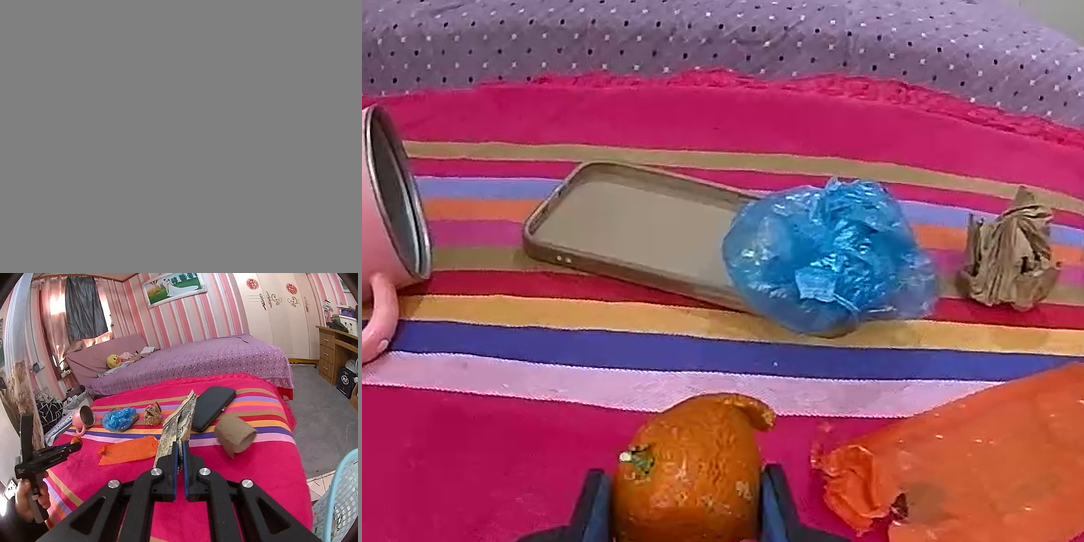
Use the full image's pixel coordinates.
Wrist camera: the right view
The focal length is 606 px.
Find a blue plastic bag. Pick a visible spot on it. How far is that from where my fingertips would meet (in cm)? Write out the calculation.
Where the fingertips would meet: pixel (680, 496), depth ≈ 13.1 cm
Blue plastic bag: pixel (825, 260), depth ≈ 19.3 cm
Ahead = object depth - fingertip depth = 19.3 - 13.1 = 6.2 cm
Right of the fingertips ≈ 4.7 cm
Down from the fingertips ≈ -6.1 cm
Total distance = √(ahead² + right² + down²) = √(6.2² + 4.7² + (-6.1)²) = 9.9 cm
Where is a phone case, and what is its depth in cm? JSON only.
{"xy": [635, 229], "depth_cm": 26.4}
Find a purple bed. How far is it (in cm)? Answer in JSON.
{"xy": [635, 0], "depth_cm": 85.4}
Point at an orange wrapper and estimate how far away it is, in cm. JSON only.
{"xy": [986, 489], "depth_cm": 17.2}
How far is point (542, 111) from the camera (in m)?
0.34
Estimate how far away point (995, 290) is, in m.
0.23
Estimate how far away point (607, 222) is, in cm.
26.7
